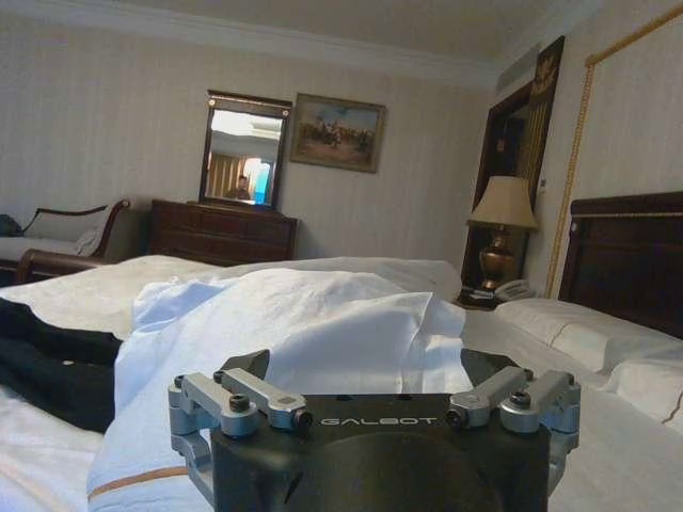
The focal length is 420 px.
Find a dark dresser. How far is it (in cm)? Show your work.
Pixel: (217, 235)
Edge pixels: (152, 230), (294, 241)
Apparent span = √((294 - 152)² + (241 - 230)²) = 142 px
Physical span ≈ 111.4 cm
Depth = focal length × physical span / apparent span = 420 × 111.4 / 142 = 329.5 cm
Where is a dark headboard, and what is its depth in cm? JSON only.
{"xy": [624, 255], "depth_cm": 176.4}
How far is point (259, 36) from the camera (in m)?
3.661
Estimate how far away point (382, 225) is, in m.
3.858
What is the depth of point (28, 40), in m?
3.593
